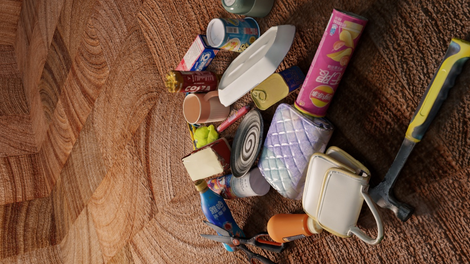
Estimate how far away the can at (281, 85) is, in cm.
84.7
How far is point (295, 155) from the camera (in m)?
0.798
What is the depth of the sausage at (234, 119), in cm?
103.1
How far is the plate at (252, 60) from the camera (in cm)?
88.5
